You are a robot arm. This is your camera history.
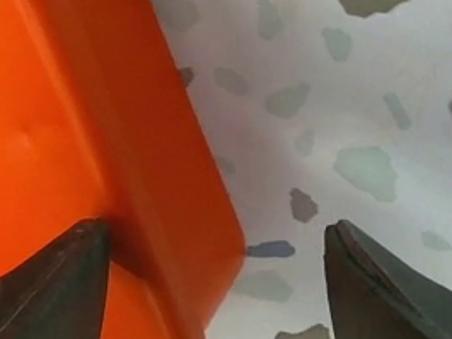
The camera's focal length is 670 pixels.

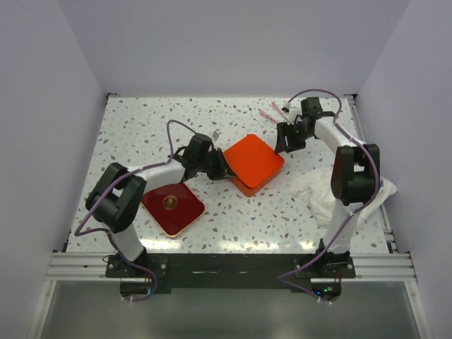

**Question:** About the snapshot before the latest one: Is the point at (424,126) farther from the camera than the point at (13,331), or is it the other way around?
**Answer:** The point at (424,126)

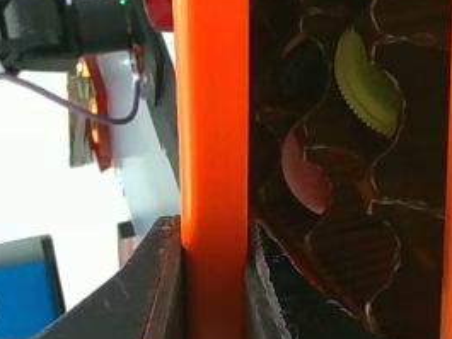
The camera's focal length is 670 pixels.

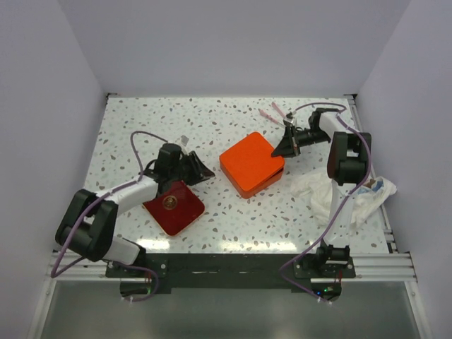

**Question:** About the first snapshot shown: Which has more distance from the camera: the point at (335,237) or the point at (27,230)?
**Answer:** The point at (27,230)

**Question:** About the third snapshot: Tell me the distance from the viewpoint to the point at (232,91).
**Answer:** ~10.6 centimetres

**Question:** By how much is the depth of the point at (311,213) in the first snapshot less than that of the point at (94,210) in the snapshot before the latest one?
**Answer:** 259.7 centimetres

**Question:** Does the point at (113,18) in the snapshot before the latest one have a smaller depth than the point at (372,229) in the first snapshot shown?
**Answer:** No

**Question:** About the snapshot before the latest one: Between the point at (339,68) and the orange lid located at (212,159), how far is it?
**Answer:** ~13.3 centimetres

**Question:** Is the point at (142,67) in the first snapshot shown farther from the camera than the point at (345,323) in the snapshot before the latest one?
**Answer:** Yes

